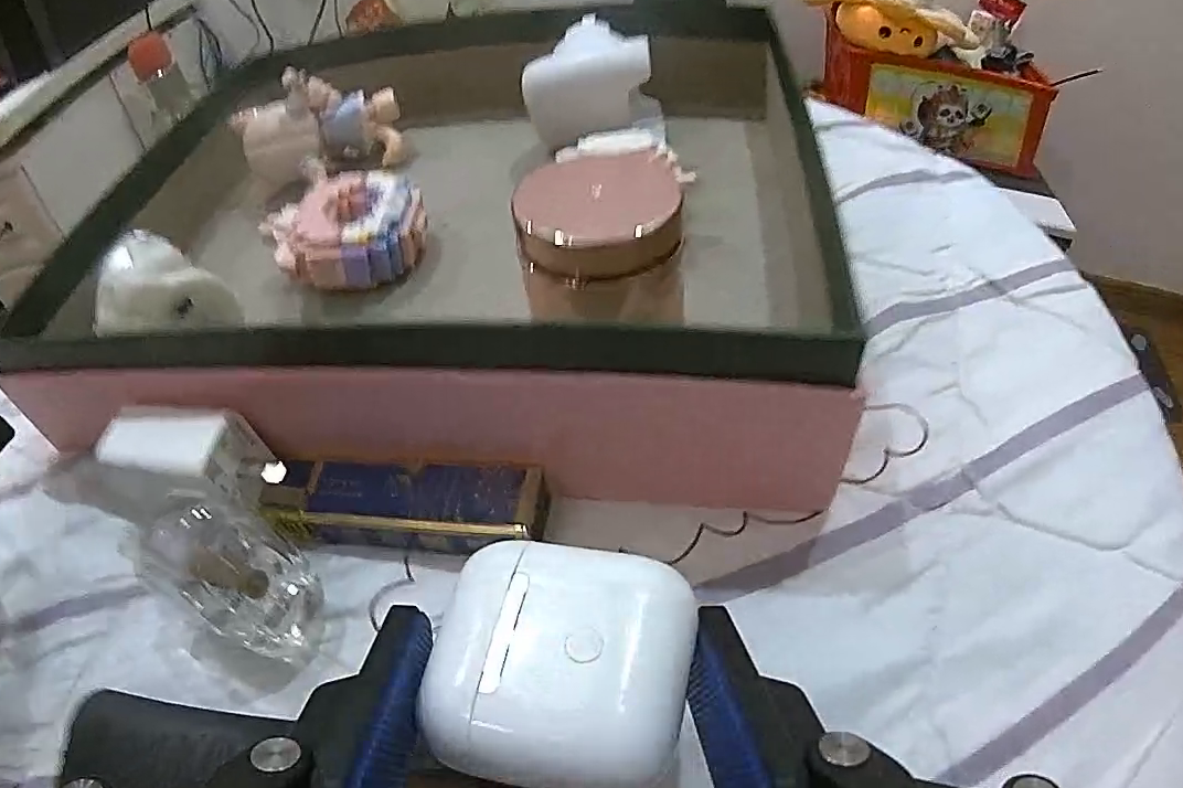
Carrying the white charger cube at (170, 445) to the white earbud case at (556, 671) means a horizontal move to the right in the frame.
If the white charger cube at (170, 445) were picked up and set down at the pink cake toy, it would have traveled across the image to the right.
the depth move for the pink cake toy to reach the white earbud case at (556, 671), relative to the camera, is closer
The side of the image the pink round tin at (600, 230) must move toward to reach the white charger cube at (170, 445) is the left.
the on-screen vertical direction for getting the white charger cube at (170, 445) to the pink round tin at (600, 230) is up
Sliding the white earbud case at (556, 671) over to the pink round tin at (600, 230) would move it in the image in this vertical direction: up.
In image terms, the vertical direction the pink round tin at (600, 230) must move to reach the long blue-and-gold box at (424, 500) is down.
